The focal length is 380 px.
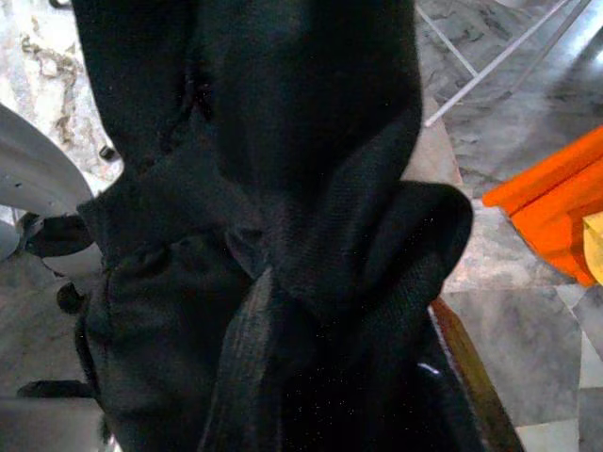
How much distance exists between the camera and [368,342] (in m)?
0.062

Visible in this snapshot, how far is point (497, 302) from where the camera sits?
2.991 ft

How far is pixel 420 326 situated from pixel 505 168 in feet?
3.919

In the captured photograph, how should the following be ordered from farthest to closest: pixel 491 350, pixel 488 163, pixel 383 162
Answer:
pixel 488 163, pixel 491 350, pixel 383 162

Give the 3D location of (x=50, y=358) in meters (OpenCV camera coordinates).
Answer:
(-0.468, 0.251, 0.702)

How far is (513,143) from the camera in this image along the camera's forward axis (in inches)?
45.22

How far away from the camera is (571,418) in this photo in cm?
83.3

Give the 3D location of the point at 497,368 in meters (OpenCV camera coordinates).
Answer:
(0.433, 0.325, 0.847)

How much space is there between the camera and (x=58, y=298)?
0.731 metres

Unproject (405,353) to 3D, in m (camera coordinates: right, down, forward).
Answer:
(0.016, 0.021, 0.060)

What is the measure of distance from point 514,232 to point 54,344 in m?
1.091

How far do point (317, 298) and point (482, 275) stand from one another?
984mm

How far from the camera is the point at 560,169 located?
792mm

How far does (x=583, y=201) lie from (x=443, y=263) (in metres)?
0.931

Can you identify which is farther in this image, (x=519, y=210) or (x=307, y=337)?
(x=519, y=210)

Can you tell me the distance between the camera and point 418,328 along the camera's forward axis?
60 millimetres

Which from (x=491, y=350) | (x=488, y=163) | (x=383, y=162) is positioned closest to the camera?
(x=383, y=162)

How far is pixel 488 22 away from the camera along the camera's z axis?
1366 mm

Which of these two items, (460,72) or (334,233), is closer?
(334,233)

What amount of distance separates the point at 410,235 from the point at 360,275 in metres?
0.010

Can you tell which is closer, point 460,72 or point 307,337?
point 307,337

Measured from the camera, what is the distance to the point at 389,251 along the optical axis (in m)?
0.061

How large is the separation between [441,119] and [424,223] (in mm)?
1181
